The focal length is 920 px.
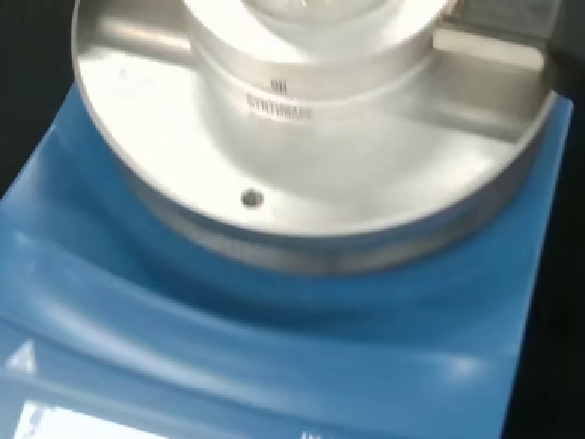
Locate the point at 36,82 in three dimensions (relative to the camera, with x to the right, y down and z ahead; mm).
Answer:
(-100, -54, 370)

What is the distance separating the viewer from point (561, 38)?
0.734 ft

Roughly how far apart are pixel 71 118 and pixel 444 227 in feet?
0.392

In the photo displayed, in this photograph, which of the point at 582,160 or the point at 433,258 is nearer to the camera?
the point at 433,258

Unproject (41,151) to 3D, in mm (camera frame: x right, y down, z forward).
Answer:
(-75, -21, 283)

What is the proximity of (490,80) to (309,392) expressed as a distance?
0.097 m

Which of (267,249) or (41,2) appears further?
(41,2)

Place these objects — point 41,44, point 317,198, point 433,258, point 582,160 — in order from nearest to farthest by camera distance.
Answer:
point 317,198 → point 433,258 → point 582,160 → point 41,44

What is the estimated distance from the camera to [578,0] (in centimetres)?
22.8

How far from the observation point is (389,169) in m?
0.241

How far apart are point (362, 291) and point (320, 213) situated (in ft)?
0.107

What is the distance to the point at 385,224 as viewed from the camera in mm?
236

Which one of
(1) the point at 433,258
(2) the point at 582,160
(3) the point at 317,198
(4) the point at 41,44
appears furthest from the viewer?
(4) the point at 41,44

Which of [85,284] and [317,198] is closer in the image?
[317,198]

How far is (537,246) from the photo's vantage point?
0.857ft

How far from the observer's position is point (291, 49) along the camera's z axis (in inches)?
8.91

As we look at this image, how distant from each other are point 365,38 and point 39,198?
112 mm

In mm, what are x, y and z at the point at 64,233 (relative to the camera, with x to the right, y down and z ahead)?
(-66, 4, 272)

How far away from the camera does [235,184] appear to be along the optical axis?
24.3 centimetres

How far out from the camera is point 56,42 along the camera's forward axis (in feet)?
1.236

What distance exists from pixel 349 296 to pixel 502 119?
0.214 feet

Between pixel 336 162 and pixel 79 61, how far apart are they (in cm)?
7.9

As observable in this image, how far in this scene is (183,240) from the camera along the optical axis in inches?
10.47
